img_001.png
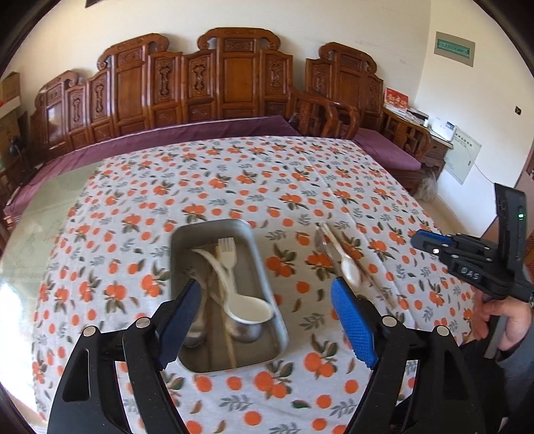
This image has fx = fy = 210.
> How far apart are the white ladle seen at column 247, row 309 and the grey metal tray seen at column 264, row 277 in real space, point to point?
4.5 cm
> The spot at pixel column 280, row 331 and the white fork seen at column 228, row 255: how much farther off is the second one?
9.5 cm
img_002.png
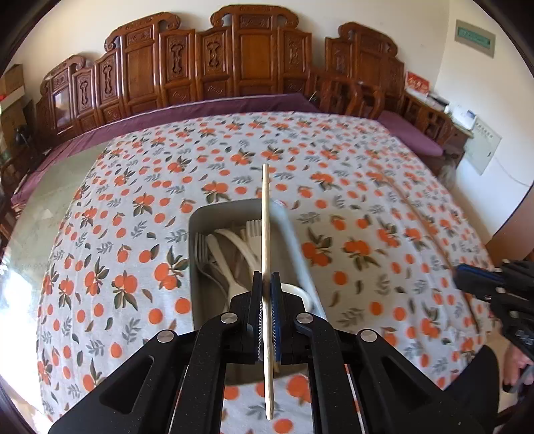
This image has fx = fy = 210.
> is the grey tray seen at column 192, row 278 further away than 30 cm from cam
no
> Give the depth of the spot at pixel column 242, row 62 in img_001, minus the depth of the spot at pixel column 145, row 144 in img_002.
49.8 cm
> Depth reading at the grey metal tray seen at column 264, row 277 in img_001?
25.1 cm
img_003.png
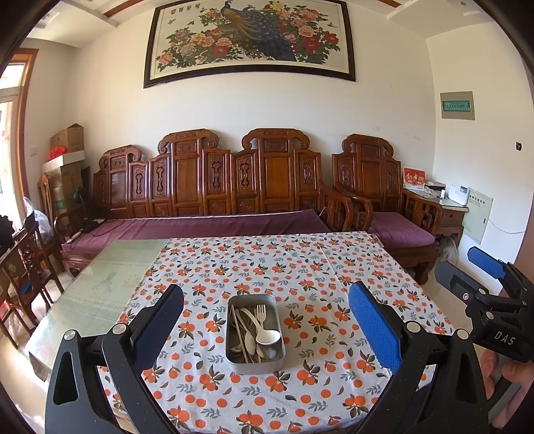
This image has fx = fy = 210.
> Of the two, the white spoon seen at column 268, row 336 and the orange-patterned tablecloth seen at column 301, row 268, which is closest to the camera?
the white spoon
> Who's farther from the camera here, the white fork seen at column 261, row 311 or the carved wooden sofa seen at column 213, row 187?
the carved wooden sofa
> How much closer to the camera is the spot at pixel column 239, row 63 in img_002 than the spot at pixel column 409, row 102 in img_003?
44.6 cm
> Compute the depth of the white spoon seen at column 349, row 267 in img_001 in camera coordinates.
31.0 cm
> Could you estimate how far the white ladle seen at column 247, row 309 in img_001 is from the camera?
23.5 cm
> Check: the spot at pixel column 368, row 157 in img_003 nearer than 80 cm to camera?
no
